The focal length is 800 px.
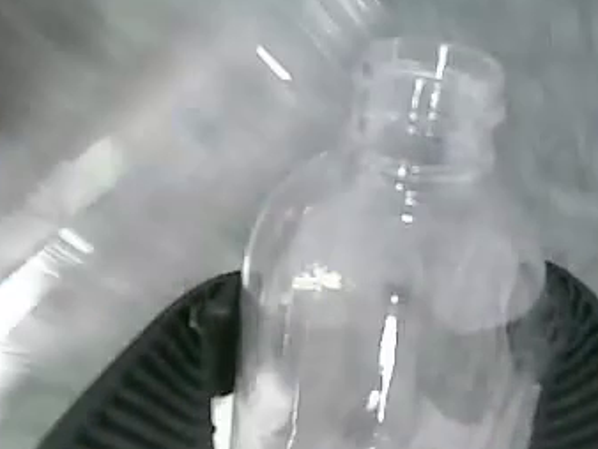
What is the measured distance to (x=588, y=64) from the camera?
0.202 meters

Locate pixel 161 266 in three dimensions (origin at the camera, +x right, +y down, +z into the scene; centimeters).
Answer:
(-3.5, 1.1, 21.8)

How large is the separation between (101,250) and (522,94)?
11.7 cm

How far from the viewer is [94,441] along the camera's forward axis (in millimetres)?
96

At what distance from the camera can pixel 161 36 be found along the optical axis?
203 millimetres

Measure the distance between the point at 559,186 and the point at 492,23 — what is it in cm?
4.8

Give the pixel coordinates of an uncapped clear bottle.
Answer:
(377, 412)

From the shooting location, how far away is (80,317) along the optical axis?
221 mm

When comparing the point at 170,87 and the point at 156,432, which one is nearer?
the point at 156,432

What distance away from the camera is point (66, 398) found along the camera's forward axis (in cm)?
22.7

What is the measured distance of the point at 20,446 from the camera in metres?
0.230

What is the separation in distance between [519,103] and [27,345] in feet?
0.471

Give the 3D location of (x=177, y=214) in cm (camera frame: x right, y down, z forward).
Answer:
(-3.1, -0.3, 21.5)

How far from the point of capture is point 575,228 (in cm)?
21.4

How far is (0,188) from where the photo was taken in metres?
0.214

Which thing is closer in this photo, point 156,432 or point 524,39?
point 156,432

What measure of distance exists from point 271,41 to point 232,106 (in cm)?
2.0
